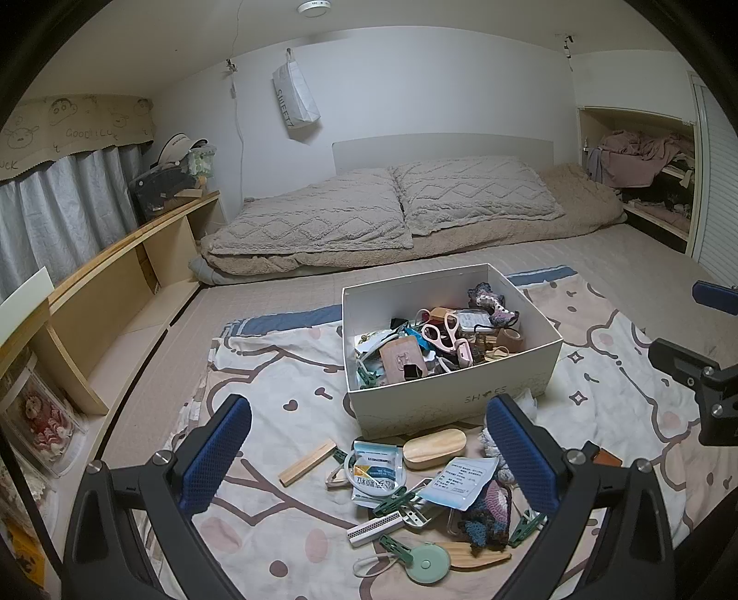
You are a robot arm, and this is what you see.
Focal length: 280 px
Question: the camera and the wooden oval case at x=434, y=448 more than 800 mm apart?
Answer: no

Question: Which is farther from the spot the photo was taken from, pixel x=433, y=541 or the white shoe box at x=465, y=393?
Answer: The white shoe box at x=465, y=393 is further.

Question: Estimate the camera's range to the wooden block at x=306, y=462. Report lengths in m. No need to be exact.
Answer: Roughly 0.35 m from the viewpoint.

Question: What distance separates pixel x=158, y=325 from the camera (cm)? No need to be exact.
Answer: Roughly 69 cm.

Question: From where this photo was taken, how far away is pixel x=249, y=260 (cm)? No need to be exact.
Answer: Maybe 88 cm.

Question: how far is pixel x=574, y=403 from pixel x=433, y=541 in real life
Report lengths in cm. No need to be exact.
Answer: They're about 30 cm apart.

